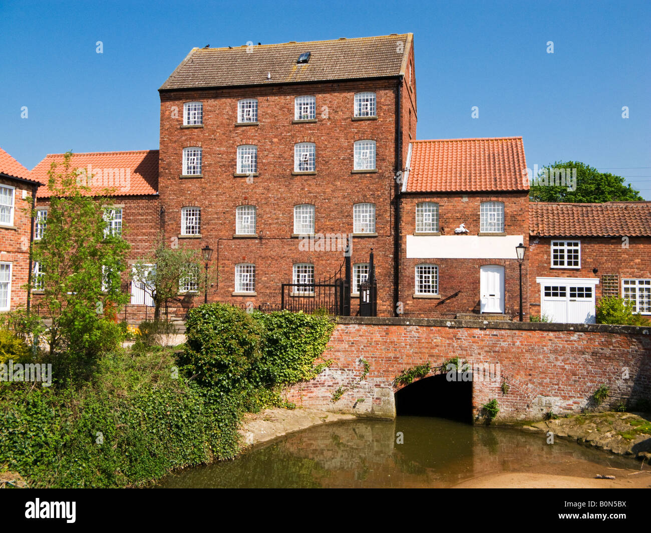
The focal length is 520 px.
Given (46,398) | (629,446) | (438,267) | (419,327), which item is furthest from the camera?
(438,267)

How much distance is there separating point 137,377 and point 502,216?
15.6m

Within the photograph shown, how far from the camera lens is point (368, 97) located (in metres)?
23.6

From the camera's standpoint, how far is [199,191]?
2458 cm

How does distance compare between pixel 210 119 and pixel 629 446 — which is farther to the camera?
pixel 210 119

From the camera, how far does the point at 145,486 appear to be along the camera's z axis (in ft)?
39.1

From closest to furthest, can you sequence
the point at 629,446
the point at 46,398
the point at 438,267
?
the point at 46,398
the point at 629,446
the point at 438,267

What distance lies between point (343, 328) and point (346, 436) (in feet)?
11.7

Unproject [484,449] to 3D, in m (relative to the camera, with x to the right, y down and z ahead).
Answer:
(4.51, 5.19, 14.83)

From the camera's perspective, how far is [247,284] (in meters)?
24.0

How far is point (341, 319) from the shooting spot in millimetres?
17844

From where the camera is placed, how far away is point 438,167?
23734mm

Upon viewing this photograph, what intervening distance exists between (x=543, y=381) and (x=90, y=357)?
43.8ft

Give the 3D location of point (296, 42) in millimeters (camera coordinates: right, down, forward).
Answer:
(-1470, -11217, 26250)

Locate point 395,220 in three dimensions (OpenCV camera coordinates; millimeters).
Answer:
(3089, -2033, 22969)

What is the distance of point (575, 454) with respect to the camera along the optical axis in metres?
14.4

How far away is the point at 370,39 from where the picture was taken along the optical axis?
2536 cm

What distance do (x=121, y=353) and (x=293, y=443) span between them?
5644 millimetres

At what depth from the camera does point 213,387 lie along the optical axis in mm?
14945

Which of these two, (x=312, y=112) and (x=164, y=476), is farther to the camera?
(x=312, y=112)

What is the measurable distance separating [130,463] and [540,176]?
38.5m

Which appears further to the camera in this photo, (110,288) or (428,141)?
(428,141)

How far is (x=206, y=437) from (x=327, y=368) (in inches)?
205
